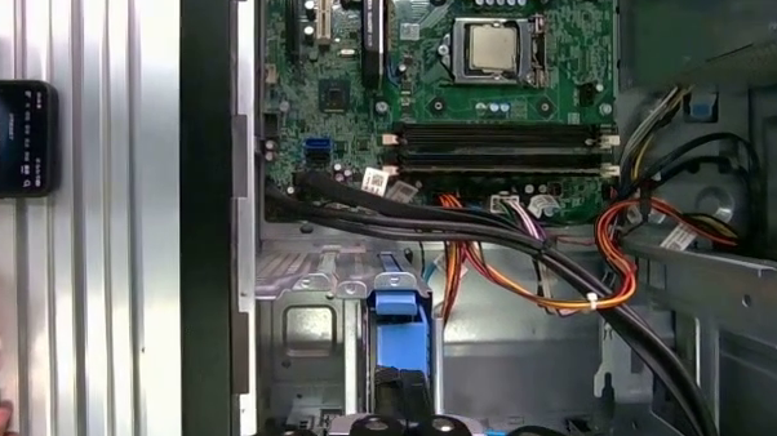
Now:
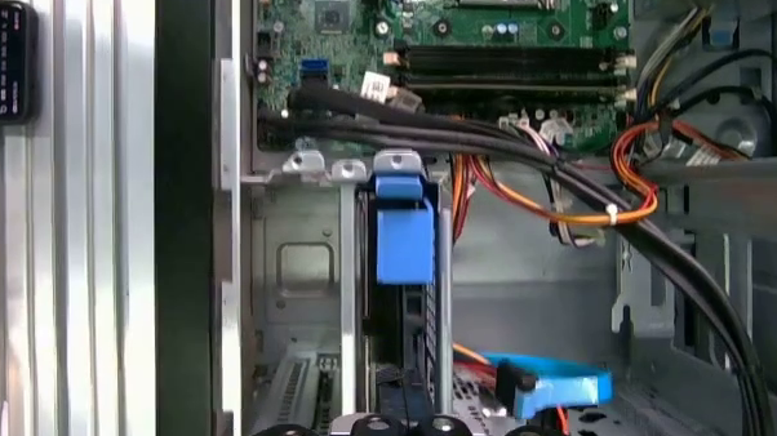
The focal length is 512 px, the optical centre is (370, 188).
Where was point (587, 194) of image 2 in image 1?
[571, 276]
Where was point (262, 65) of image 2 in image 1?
[269, 144]
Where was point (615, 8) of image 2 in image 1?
[600, 87]
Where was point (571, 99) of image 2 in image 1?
[558, 174]
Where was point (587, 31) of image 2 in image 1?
[575, 107]
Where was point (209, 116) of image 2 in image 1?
[228, 251]
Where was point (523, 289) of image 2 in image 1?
[514, 347]
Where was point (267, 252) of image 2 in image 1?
[274, 314]
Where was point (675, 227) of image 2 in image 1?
[654, 304]
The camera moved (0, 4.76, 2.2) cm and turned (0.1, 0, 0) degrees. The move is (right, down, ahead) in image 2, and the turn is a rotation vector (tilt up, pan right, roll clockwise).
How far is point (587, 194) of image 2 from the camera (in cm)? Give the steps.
In image 1: (571, 276)
Lens distortion: small
With the camera's turn undone = (571, 276) rotated by (-0.1, 0, 0) degrees = (571, 277)
Disparity in y = 277 − 194 = 83 px
Pixels from centre = 277 − 188 = 89 px
Depth = (focal length × move down − pixels from centre × move ahead) / disparity = (512 × 4.76 − 89 × 2.2) / 83 = (2437.12 − 195.8) / 83 = 2241.32 / 83 = 27.0 cm
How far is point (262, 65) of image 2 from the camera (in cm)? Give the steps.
In image 1: (269, 144)
Lens distortion: small
With the camera's turn undone = (269, 144) rotated by (-0.1, 0, 0) degrees = (269, 145)
Disparity in y = 145 − 65 = 80 px
Pixels from centre = 145 − 188 = -43 px
Depth = (focal length × move down − pixels from centre × move ahead) / disparity = (512 × 4.76 − (-43) × 2.2) / 80 = (2437.12 − (-94.6)) / 80 = 2531.72 / 80 = 31.6 cm
